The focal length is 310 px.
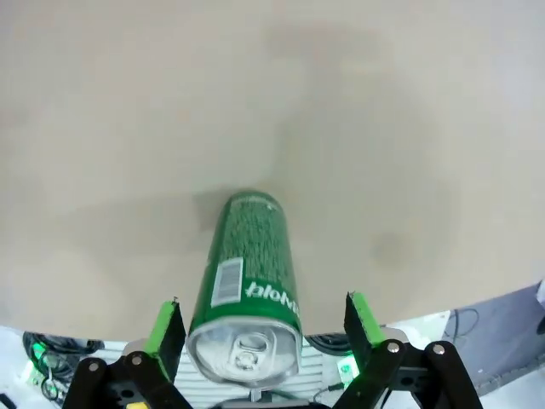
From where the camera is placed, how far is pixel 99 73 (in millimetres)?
183

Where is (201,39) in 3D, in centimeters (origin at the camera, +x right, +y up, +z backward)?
(-4.7, 11.5, -18.0)

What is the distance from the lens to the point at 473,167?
0.740 ft

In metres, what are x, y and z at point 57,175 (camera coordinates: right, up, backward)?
(-0.182, 0.030, -0.214)

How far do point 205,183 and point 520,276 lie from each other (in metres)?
0.384

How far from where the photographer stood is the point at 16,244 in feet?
0.788

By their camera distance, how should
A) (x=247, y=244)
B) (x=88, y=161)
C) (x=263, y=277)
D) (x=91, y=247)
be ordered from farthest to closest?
1. (x=91, y=247)
2. (x=88, y=161)
3. (x=247, y=244)
4. (x=263, y=277)

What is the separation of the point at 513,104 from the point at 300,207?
0.714 ft

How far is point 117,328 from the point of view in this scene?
11.38 inches

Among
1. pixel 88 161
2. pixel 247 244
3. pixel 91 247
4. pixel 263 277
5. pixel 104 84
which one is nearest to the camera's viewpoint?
pixel 263 277

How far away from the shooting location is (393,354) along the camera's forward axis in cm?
9.8

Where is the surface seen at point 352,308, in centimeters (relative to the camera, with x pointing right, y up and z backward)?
(3.9, -4.7, -13.8)

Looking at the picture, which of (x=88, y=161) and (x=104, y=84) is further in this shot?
(x=88, y=161)

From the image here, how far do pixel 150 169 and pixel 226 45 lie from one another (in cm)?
10.7

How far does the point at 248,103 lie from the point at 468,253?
0.254 meters

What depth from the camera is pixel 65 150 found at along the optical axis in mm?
206

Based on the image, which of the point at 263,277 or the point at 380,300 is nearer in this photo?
the point at 263,277

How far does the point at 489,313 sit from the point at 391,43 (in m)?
1.823

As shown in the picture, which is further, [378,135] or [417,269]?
[417,269]

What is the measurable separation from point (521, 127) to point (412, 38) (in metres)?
0.142

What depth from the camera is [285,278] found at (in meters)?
0.143

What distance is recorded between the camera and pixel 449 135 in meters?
0.214

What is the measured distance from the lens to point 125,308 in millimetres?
276
